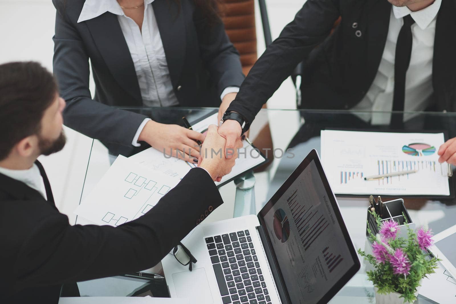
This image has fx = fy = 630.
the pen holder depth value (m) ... 1.33
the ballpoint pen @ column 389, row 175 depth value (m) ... 1.50
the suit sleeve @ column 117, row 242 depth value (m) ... 1.23
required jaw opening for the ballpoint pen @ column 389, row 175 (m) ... 0.01
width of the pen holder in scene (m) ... 0.09
